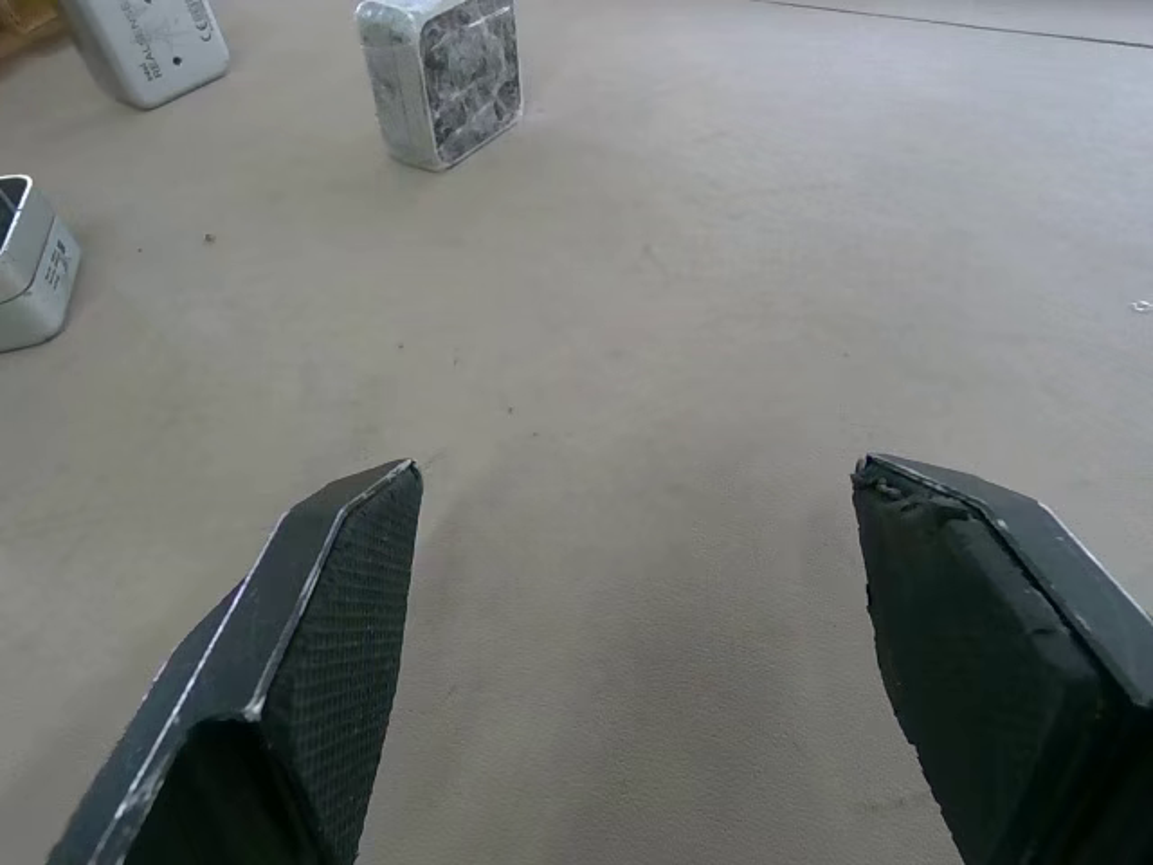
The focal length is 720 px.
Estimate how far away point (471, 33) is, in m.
0.200
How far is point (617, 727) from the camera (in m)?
0.103
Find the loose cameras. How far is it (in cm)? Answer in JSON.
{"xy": [31, 262], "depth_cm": 17.5}
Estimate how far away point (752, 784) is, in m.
0.095
